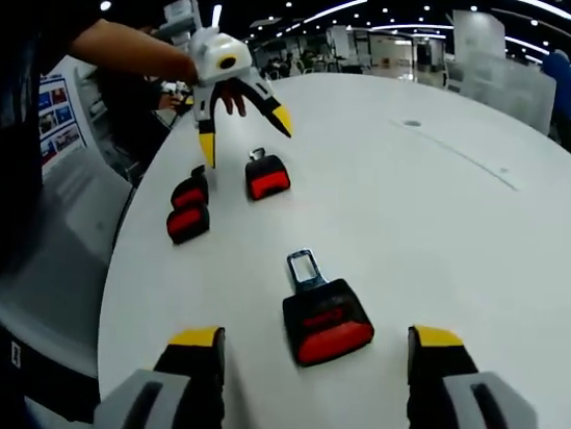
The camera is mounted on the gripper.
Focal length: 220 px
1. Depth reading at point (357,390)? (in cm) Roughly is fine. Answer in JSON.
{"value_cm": 10}
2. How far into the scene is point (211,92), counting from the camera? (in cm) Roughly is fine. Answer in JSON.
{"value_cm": 26}
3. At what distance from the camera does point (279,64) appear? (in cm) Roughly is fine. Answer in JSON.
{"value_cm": 503}
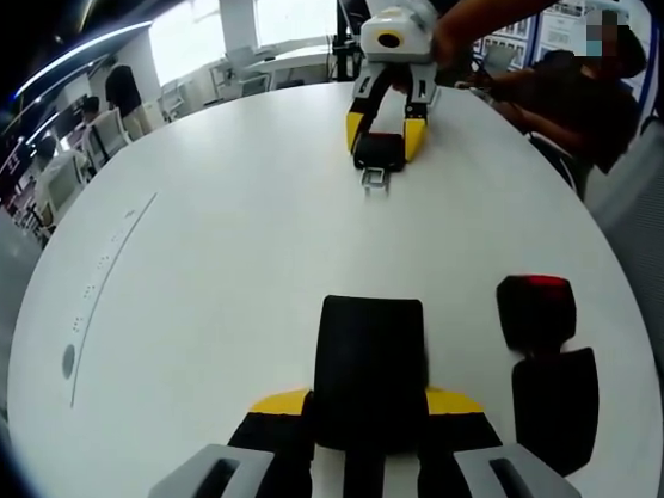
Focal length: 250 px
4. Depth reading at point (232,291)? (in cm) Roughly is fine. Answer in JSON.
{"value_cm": 17}
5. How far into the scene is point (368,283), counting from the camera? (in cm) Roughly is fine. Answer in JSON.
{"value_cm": 16}
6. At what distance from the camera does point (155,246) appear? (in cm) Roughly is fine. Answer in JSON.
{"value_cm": 22}
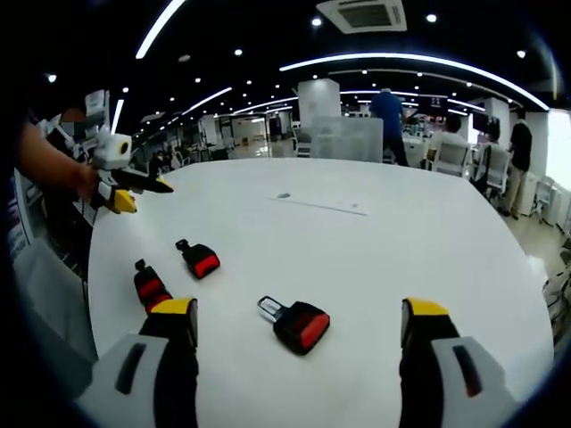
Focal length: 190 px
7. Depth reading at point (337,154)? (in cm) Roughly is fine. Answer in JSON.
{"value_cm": 106}
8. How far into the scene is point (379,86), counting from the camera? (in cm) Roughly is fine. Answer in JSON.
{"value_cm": 449}
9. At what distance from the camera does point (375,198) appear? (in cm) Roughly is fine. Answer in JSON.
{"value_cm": 50}
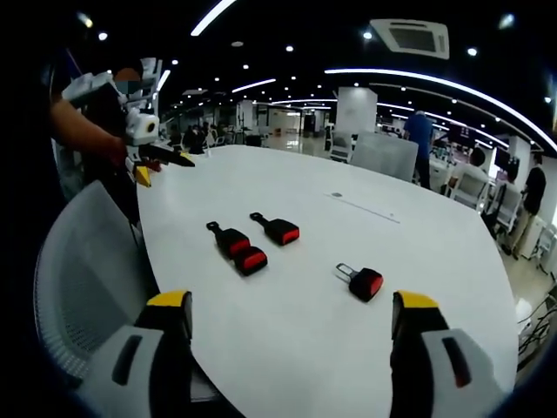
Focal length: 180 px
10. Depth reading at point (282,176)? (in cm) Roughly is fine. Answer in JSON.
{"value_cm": 82}
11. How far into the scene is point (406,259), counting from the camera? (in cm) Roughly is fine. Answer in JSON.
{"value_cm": 34}
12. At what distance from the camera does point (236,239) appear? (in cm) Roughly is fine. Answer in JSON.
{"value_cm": 34}
